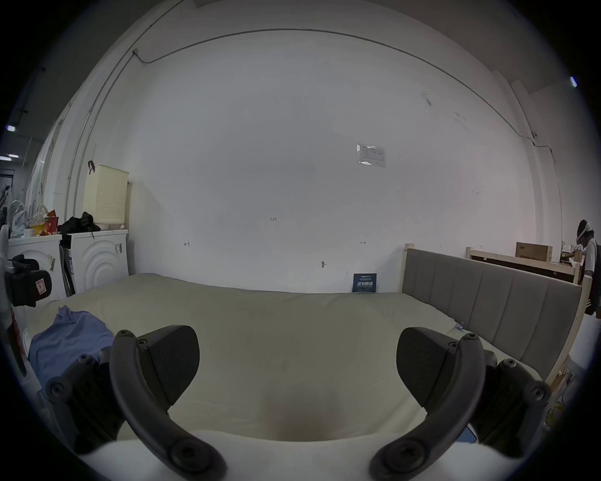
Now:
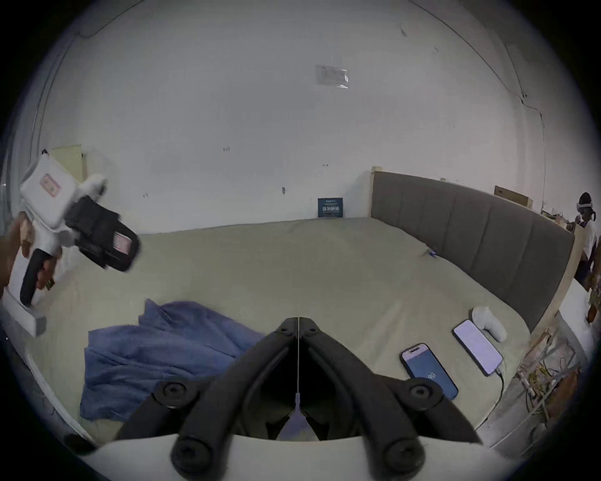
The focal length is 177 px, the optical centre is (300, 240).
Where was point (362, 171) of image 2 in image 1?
[396, 248]
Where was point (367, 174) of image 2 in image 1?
[401, 251]
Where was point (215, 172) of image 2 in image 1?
[260, 239]
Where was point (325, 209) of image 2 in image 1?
[360, 283]
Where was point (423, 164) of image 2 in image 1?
[451, 236]
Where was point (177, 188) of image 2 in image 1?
[221, 246]
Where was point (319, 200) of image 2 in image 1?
[355, 275]
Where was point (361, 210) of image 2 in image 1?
[393, 285]
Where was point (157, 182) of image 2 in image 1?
[201, 235]
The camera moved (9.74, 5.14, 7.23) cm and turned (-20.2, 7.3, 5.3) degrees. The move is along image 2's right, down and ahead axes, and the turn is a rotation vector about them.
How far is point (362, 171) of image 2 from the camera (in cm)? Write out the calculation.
Same point in image 1: (396, 248)
Lens distortion: too large to triangulate
Estimated depth ≈ 110.6 cm
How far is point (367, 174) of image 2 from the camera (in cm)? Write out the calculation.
Same point in image 1: (401, 251)
Lens distortion: too large to triangulate
Estimated depth ≈ 112.0 cm
